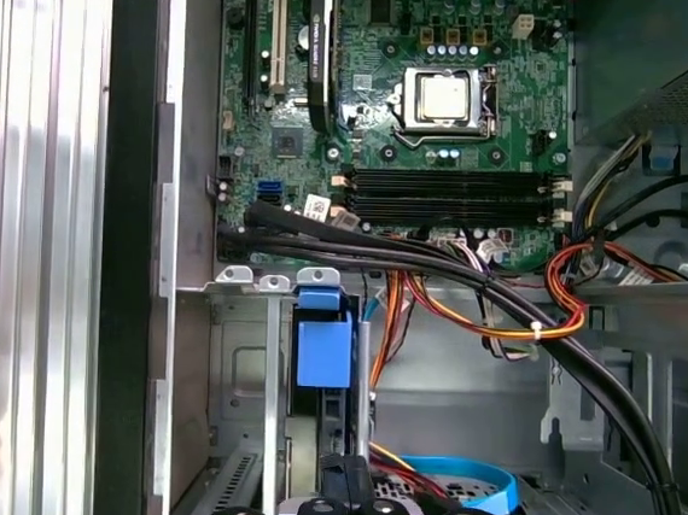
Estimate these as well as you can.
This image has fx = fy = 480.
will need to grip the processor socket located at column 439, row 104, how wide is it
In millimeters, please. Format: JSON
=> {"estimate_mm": 49}
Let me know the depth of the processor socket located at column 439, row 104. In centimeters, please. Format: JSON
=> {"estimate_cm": 32.8}
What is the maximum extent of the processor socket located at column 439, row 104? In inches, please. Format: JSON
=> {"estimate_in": 2.8}
